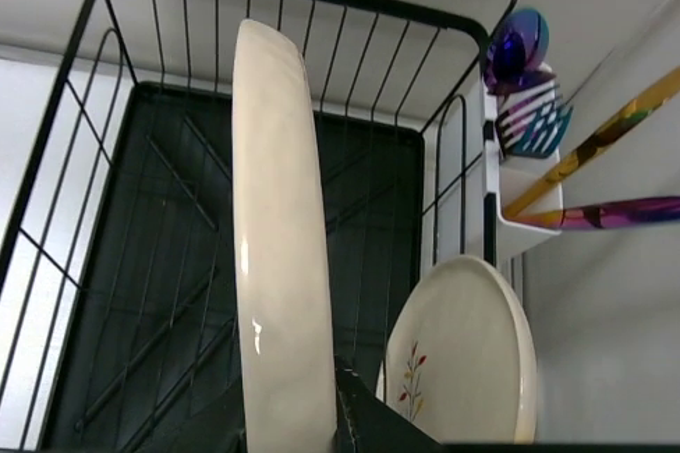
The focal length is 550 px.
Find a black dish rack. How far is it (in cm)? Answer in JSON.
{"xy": [103, 343], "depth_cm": 46.6}
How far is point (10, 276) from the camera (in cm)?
50.2
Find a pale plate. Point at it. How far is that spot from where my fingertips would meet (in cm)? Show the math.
Where the fingertips would meet: pixel (299, 363), depth: about 14.9 cm
Pale plate: pixel (277, 191), depth: about 8.7 cm
Ahead = object depth - fingertip depth = 8.7 - 14.9 = -6.2 cm
Right of the fingertips: about -0.3 cm
Down from the fingertips: about -3.6 cm
Straight-line distance = sqrt(ahead^2 + right^2 + down^2) = sqrt((-6.2)^2 + (-0.3)^2 + (-3.6)^2) = 7.2 cm
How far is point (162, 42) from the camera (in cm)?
49.8
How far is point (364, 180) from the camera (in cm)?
55.1
